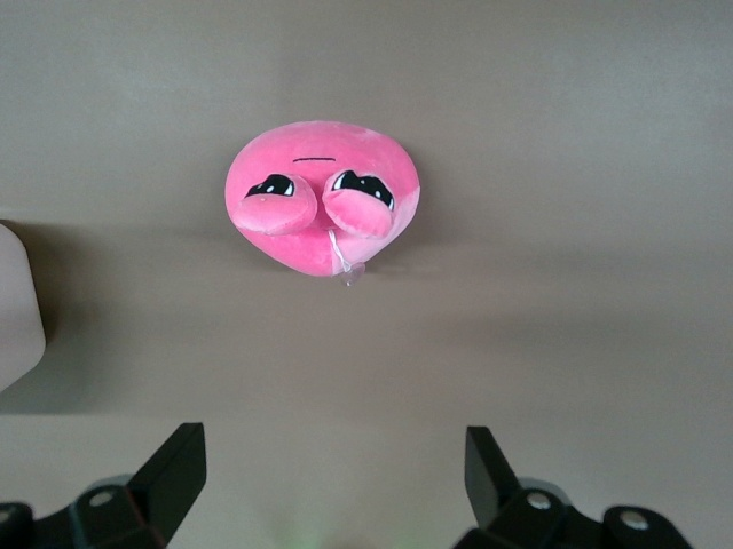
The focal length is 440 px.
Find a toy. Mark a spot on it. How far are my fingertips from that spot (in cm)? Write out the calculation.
Where the fingertips would meet: pixel (340, 437), depth ~ 16.4 cm
Toy: pixel (322, 193), depth ~ 34.8 cm
Ahead = object depth - fingertip depth = 34.8 - 16.4 = 18.4 cm
Right of the fingertips ~ -2.6 cm
Down from the fingertips ~ -12.4 cm
Total distance = sqrt(ahead**2 + right**2 + down**2) = sqrt(18.4**2 + (-2.6)**2 + (-12.4)**2) = 22.3 cm
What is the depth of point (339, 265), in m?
0.401
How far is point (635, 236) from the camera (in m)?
0.511
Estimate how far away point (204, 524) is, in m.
0.641
